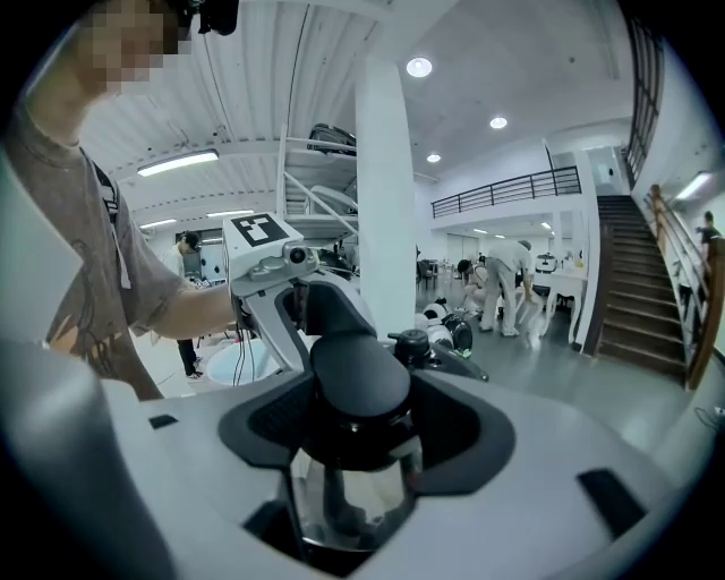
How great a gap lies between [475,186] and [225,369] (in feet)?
25.939

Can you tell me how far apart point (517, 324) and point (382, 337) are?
2.309 metres

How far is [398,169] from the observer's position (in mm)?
808

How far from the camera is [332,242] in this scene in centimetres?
195.3

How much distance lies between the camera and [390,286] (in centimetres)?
89.6

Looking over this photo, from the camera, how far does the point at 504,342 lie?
5.025ft

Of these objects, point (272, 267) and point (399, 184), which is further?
point (399, 184)

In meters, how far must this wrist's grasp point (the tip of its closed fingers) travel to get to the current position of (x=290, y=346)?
0.047

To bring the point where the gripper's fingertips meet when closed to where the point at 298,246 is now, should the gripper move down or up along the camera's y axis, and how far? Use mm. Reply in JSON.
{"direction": "up", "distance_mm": 97}

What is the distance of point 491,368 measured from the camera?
116.6 cm

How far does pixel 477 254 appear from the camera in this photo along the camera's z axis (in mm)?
7639

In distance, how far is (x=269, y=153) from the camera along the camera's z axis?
5.926 ft

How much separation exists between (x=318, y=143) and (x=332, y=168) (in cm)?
26.4

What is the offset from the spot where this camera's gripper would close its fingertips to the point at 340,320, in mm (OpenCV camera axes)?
(-17, -18, 72)

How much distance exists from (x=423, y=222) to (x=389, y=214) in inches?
279.19

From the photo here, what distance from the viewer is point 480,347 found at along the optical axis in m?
1.521

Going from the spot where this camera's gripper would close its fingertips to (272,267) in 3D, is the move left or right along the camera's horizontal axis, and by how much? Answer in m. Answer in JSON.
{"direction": "left", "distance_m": 0.082}

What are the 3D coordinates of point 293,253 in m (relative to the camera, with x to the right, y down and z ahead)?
(-0.073, -0.036, 0.172)

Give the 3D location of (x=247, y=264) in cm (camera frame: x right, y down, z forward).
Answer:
(-11.0, -2.1, 14.4)

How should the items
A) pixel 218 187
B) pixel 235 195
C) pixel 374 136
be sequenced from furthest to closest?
pixel 235 195, pixel 218 187, pixel 374 136

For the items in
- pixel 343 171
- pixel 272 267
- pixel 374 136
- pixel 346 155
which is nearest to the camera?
pixel 272 267

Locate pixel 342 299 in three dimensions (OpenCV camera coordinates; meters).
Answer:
(-0.021, 0.013, 0.175)

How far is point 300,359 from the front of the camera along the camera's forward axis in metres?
0.109

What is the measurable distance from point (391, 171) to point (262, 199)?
13.963 ft

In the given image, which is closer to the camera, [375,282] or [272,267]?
[272,267]

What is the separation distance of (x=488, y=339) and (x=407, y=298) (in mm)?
1505

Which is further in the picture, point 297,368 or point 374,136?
point 374,136
